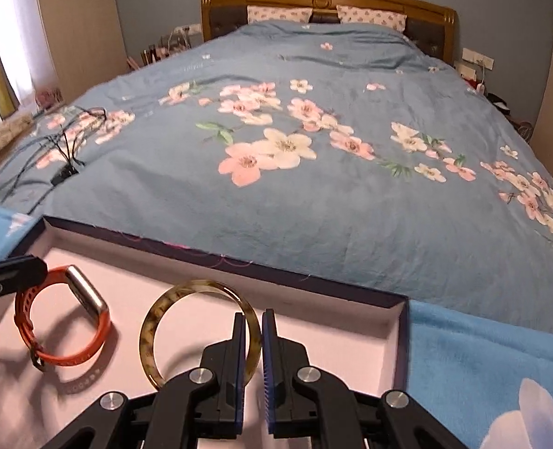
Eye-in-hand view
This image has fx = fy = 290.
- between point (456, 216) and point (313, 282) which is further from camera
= point (456, 216)
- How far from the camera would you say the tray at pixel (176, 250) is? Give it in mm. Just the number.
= 170
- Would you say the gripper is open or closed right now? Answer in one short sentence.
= It is nearly closed, with only a narrow gap between its fingers.
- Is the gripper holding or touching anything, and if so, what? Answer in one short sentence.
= It appears to be holding a shiny gold-coloured ring, like a bangle, between its fingertips.
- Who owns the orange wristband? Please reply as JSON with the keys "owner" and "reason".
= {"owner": null, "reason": "The photo can't show who owns the wristband."}
